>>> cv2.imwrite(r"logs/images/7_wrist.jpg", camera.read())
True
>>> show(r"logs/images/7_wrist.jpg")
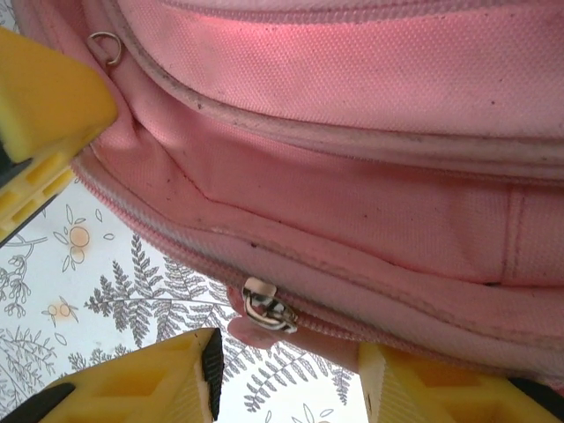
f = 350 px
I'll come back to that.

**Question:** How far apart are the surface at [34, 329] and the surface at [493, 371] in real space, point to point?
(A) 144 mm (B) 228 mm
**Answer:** (B)

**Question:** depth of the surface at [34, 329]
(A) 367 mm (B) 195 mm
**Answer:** (B)

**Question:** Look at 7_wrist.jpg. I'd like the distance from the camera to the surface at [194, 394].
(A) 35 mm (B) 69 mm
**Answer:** (B)

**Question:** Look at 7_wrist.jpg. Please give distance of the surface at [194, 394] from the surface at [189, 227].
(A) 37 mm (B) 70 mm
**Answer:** (A)

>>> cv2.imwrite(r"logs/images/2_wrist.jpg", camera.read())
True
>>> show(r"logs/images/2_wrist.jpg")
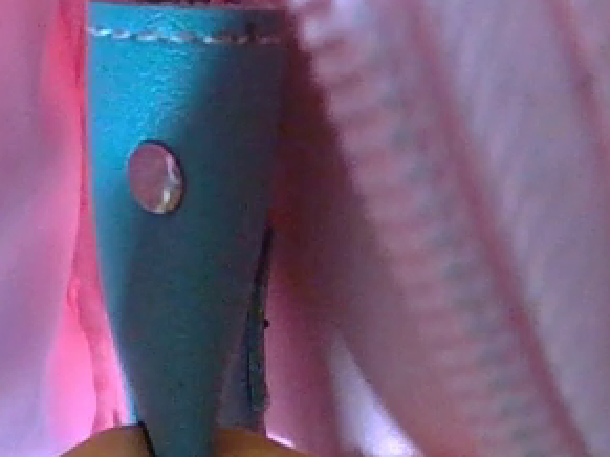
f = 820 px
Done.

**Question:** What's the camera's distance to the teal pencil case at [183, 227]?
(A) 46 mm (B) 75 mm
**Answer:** (B)

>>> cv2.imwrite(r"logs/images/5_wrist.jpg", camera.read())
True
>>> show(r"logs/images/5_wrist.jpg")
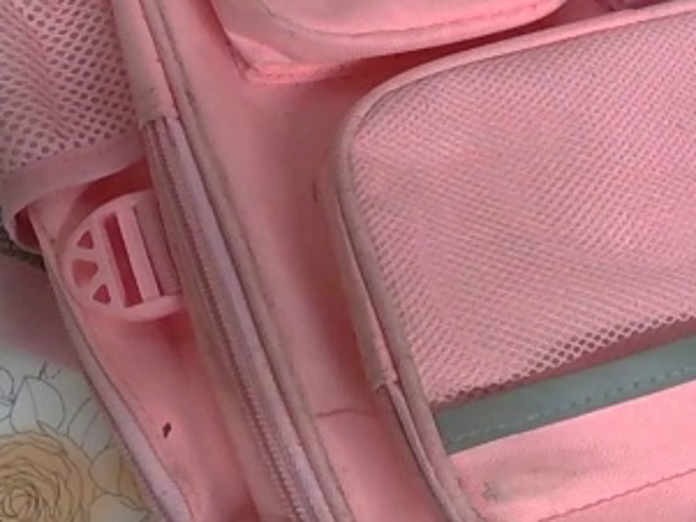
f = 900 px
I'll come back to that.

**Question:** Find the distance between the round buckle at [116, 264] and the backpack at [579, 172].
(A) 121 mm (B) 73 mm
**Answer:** (A)

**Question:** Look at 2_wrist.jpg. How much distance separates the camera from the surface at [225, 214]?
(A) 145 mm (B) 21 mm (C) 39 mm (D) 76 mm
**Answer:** (D)

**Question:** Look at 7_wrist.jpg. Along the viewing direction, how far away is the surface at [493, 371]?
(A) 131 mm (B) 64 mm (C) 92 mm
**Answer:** (B)

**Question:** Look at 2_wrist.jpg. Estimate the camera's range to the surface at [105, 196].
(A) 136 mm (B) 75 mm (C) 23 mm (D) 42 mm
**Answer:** (B)

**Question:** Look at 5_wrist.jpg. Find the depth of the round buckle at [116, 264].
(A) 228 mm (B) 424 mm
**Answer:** (A)

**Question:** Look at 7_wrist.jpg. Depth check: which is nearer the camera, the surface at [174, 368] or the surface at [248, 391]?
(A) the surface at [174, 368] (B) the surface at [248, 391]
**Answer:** (A)

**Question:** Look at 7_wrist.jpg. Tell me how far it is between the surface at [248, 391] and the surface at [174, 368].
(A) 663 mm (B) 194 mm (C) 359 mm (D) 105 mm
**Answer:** (D)

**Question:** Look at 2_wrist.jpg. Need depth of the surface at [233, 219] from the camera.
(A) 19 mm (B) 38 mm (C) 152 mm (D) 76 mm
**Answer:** (D)

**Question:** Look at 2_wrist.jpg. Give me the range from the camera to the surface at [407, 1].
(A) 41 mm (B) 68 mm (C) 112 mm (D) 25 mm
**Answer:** (B)

